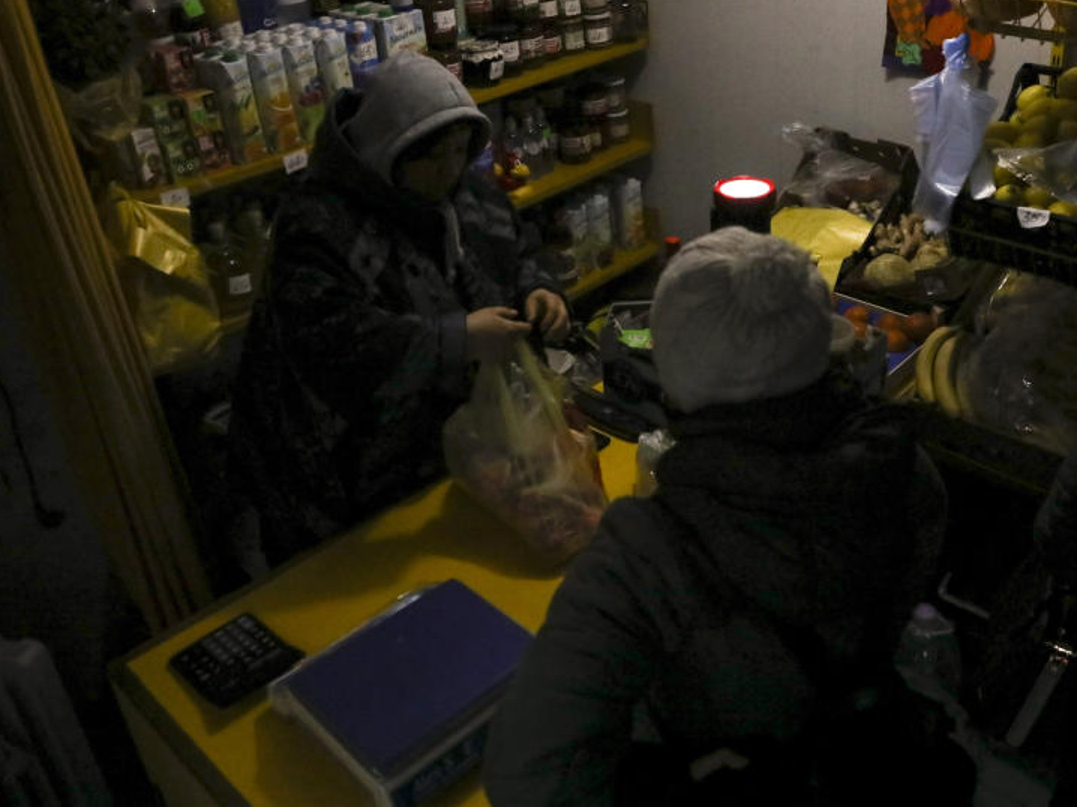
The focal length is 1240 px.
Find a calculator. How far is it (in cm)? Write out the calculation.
Pixel: (234, 660)
Opposite edges: (179, 674), (296, 647)
Apparent size = sqrt((296 - 179)^2 + (674 - 647)^2) = 120 px
Actual size: about 18.0 cm
Depth = focal length * actual size / apparent size = 1240 * 18.0 / 120 = 186.0 cm
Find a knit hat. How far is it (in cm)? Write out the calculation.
Pixel: (738, 320)
Opposite edges: (659, 372), (816, 269)
Apparent size = sqrt((816 - 659)^2 + (372 - 269)^2) = 188 px
Actual size: about 21.5 cm
Depth = focal length * actual size / apparent size = 1240 * 21.5 / 188 = 141.8 cm
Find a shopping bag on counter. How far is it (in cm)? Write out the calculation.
Pixel: (527, 456)
Opposite edges: (482, 363), (573, 554)
Apparent size = sqrt((573 - 482)^2 + (554 - 363)^2) = 212 px
Actual size: about 35.1 cm
Depth = focal length * actual size / apparent size = 1240 * 35.1 / 212 = 205.3 cm
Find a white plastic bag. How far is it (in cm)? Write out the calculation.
Pixel: (947, 132)
Opposite edges: (932, 233), (962, 33)
Apparent size = sqrt((962 - 932)^2 + (233 - 33)^2) = 202 px
Actual size: about 42.6 cm
Depth = focal length * actual size / apparent size = 1240 * 42.6 / 202 = 261.5 cm
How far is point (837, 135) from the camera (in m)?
3.457
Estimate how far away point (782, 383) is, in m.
1.421
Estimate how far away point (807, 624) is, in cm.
144.7
